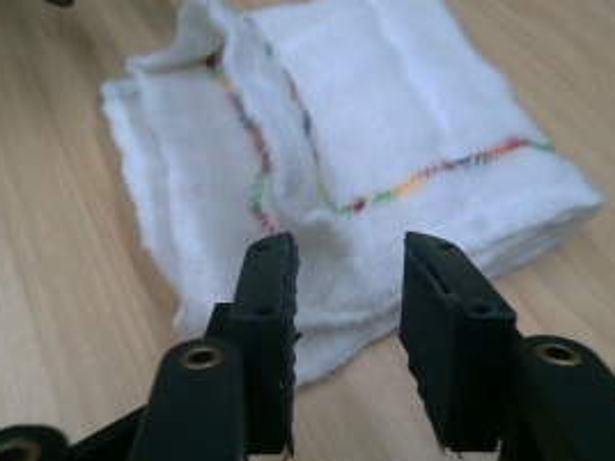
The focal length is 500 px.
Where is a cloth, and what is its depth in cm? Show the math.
Pixel: (320, 120)
Endpoints: (146, 244), (482, 61)
Size in the image = sqrt((482 - 146)**2 + (244 - 61)**2) = 383 px
Physical size ~ 13.4 cm
Distance = focal length * physical size / size in the image = 500 * 13.4 / 383 = 17.5 cm
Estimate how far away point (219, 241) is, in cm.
13.8
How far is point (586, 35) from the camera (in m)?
0.264
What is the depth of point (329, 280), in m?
0.147
